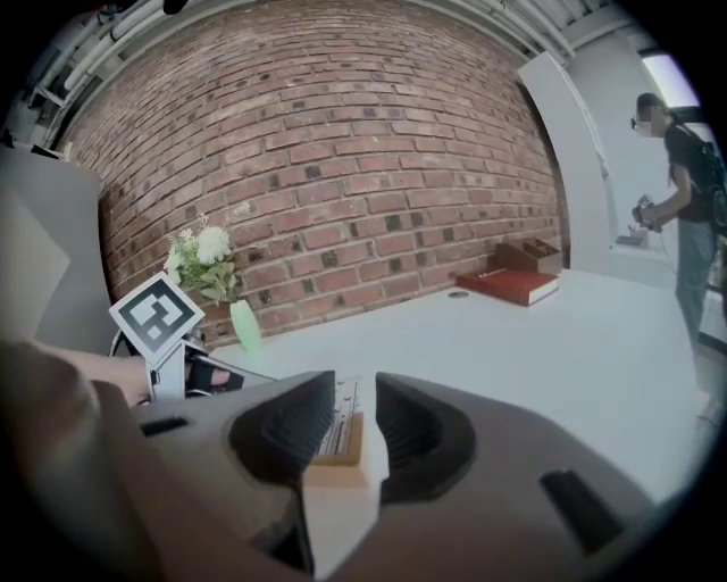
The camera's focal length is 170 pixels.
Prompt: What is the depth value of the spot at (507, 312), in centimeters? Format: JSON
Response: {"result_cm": 28.9}

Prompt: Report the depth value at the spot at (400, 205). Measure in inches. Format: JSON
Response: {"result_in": 17.2}

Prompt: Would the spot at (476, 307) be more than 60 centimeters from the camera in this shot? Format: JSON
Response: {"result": false}

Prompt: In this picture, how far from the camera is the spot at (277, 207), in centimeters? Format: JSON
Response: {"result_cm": 38.6}

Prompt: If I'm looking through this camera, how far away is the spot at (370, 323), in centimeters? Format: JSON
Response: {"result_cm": 40.8}

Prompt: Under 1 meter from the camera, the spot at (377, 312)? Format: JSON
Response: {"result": true}

